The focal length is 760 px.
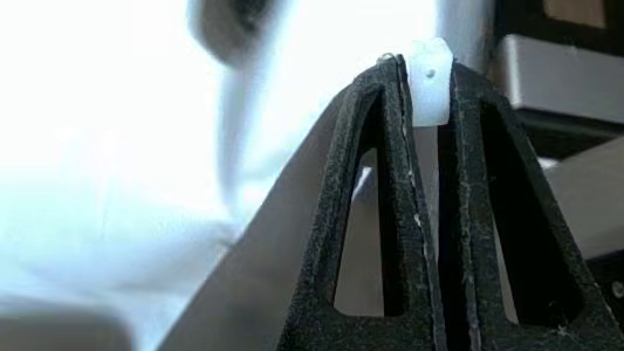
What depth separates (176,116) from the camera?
0.817 ft

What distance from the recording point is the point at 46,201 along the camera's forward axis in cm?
23.0

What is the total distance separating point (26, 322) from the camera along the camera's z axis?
0.219 metres

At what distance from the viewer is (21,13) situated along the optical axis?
240mm

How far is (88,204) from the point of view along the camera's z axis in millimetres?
234

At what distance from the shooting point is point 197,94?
25.3cm

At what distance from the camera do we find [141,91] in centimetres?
24.7

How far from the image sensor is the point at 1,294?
0.219 meters

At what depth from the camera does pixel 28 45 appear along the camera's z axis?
9.41 inches

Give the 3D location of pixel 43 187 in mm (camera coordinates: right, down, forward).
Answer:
(-78, 3, 231)
